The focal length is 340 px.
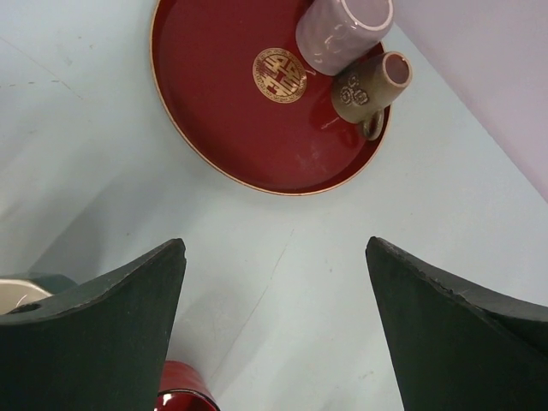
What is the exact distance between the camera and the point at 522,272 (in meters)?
0.534

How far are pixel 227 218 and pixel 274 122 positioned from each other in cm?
12.5

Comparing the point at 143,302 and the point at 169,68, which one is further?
the point at 169,68

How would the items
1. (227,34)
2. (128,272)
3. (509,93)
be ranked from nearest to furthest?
(128,272) < (227,34) < (509,93)

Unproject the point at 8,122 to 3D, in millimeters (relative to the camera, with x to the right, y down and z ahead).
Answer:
(-239, -76, 294)

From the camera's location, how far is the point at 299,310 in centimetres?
38.2

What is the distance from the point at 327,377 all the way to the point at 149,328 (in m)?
0.334

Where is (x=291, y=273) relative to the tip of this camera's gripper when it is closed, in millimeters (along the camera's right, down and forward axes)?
(17, 58, 233)

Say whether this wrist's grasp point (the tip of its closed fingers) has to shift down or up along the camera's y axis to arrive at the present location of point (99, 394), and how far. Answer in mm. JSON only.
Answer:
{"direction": "down", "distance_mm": 29}

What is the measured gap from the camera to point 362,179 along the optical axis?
43.3cm

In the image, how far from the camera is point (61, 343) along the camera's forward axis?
0.066 meters

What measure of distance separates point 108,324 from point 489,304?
0.299 ft

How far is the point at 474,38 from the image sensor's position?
1.487 ft

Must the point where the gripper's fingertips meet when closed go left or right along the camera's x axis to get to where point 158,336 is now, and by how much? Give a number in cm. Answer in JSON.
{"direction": "left", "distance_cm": 4.1}

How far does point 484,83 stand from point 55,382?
1.944 ft

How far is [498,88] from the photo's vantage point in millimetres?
484

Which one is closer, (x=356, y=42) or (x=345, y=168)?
(x=356, y=42)

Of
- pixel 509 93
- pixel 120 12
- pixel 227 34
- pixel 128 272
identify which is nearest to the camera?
pixel 128 272

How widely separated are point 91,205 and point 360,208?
302mm

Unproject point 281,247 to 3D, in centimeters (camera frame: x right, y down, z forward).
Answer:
(0.4, 4.5, 38.1)

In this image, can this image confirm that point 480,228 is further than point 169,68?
Yes

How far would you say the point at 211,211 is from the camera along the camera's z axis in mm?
354

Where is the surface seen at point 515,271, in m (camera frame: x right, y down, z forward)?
(0.378, 0.101, 0.527)

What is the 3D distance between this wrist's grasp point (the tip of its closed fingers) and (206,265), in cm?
21.5

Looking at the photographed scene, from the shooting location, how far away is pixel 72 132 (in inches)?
12.29

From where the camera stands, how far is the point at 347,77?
1.303 ft

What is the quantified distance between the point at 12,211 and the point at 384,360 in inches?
17.02
